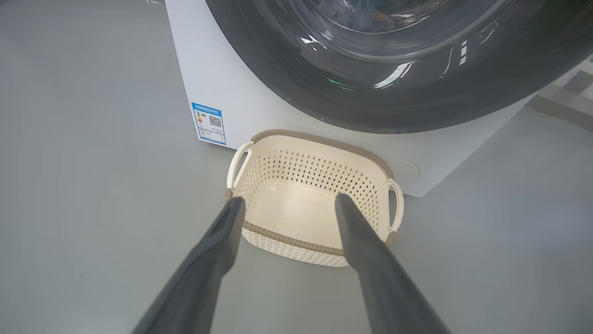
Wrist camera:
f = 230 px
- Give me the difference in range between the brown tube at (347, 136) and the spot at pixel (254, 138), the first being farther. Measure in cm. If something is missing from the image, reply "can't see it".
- can't see it
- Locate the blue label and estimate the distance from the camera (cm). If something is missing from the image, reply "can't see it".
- (209, 123), 51.1cm
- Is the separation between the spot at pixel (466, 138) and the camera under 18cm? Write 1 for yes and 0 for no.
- 0
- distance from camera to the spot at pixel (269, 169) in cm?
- approx. 52.3cm
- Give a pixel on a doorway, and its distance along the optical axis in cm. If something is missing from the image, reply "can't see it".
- can't see it
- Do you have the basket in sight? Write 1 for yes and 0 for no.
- 1
